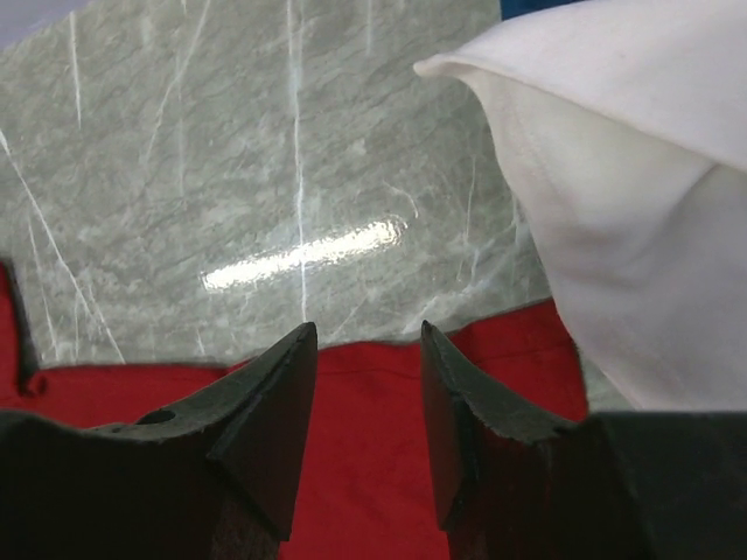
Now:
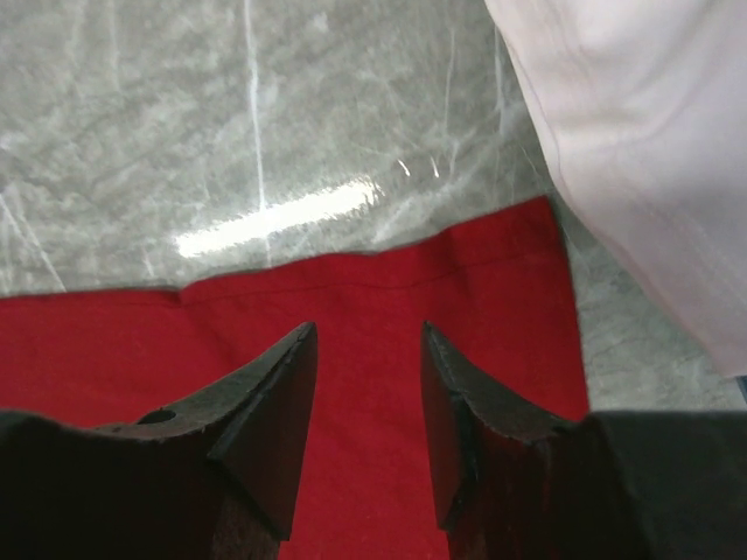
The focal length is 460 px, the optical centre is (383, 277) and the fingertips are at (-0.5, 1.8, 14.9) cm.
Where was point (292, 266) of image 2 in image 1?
[328, 351]
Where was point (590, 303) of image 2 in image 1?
[598, 395]
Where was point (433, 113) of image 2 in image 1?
[456, 225]
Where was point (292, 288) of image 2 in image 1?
[328, 371]
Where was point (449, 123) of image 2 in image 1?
[471, 234]
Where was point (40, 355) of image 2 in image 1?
[98, 419]
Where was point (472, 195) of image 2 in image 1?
[491, 296]
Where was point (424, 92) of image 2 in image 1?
[448, 207]
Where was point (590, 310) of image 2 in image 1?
[598, 401]
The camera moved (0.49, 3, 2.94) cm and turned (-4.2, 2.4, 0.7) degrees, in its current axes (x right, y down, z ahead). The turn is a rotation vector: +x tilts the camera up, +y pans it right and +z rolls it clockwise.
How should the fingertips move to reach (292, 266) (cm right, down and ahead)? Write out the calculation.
Same point in image 1: (328, 351)
Lens distortion: small
Without the rotation = (328, 351) rotated by (4.2, -2.4, -0.7) degrees = (310, 318)
Parallax in y = 318 − 266 = 52 px
Pixels from centre = 318 − 277 = 41 px
Depth = (focal length × move down − pixels from centre × move ahead) ÷ parallax = (460 × 3 − 41 × 2.94) ÷ 52 = (1380 − 120.54) ÷ 52 = 1259.46 ÷ 52 = 24.2 cm
Right of the camera = (x − centre x) × depth ÷ focal length = (292 − 383) × 24.2 ÷ 460 = -4.8 cm
Down from the camera = (y − centre y) × depth ÷ focal length = (266 − 277) × 24.2 ÷ 460 = -0.6 cm
Offset = (right, down, depth) − fingertips = (-4.8, -0.6, 24.2) − (-0.5, 1.8, 14.9) = (-4.3, -2.4, 9.3) cm
If I closed now, would that point be between the fingertips? no
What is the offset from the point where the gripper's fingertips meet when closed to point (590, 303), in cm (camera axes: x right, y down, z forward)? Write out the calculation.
Same point in image 1: (598, 395)
Lens distortion: small
Without the rotation = (598, 395) rotated by (4.2, -2.4, -0.7) degrees = (573, 355)
Parallax in y = 355 − 303 = 52 px
Pixels from centre = 355 − 277 = 78 px
Depth = (focal length × move down − pixels from centre × move ahead) ÷ parallax = (460 × 3 − 78 × 2.94) ÷ 52 = (1380 − 229.32) ÷ 52 = 1150.68 ÷ 52 = 22.1 cm
Right of the camera = (x − centre x) × depth ÷ focal length = (590 − 383) × 22.1 ÷ 460 = 9.9 cm
Down from the camera = (y − centre y) × depth ÷ focal length = (303 − 277) × 22.1 ÷ 460 = 1.2 cm
Offset = (right, down, depth) − fingertips = (9.9, 1.2, 22.1) − (-0.5, 1.8, 14.9) = (10.4, -0.6, 7.2) cm
If I closed now, would that point be between the fingertips? no
